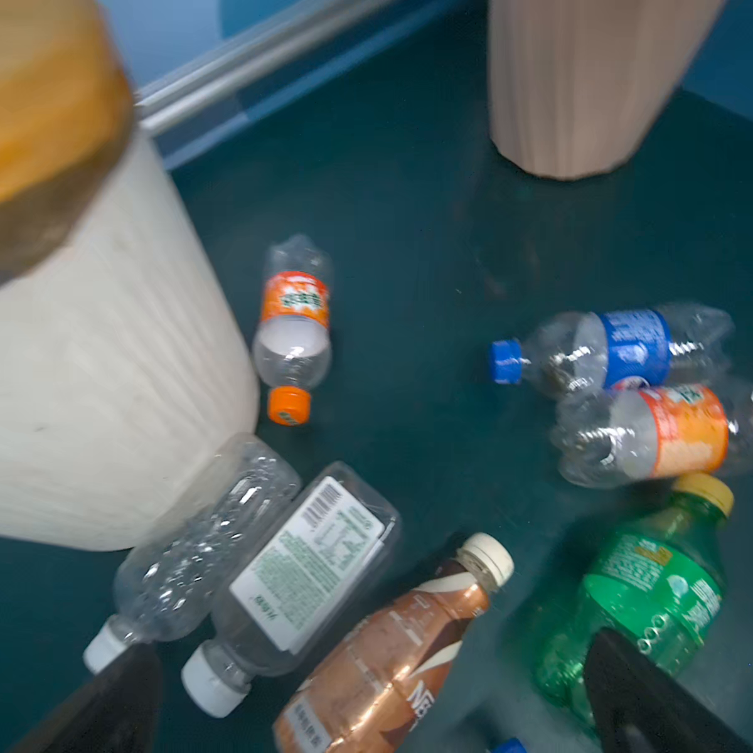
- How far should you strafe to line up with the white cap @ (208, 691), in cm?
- Left: 9 cm
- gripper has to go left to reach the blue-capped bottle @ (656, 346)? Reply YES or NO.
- NO
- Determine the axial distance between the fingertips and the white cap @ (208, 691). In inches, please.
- Roughly 3 in
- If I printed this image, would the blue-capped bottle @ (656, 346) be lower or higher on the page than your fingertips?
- Higher
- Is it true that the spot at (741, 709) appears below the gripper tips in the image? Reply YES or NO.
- YES
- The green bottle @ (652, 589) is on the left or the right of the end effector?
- Right
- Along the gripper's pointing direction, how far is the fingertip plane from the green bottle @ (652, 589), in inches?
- Roughly 4 in
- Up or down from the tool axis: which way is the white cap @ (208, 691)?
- Down
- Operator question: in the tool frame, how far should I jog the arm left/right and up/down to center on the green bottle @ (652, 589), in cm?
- Right: 15 cm, then down: 9 cm
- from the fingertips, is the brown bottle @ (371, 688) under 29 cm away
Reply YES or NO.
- YES
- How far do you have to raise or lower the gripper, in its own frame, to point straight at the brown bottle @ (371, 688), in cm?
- Down: 13 cm
